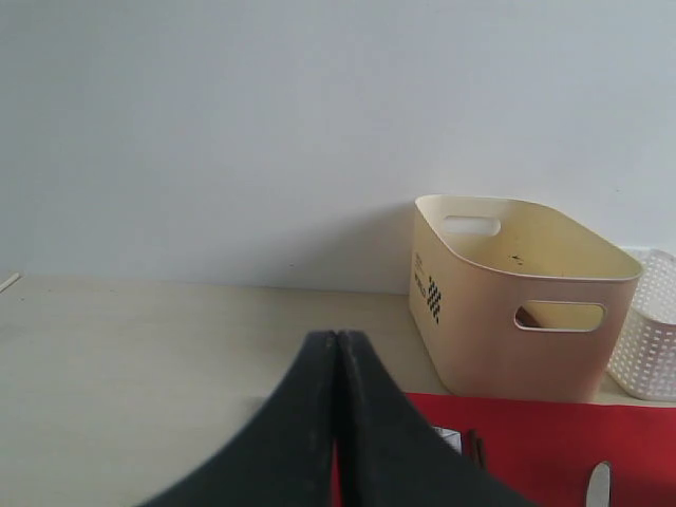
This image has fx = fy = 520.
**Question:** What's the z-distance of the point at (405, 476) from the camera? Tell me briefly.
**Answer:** 2.5 inches.

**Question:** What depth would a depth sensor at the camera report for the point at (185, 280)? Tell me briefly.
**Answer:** Approximately 26.3 inches.

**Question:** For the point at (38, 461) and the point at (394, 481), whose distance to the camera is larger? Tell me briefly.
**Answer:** It would be the point at (38, 461).

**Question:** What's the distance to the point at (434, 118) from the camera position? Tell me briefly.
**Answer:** Its depth is about 23.5 inches.

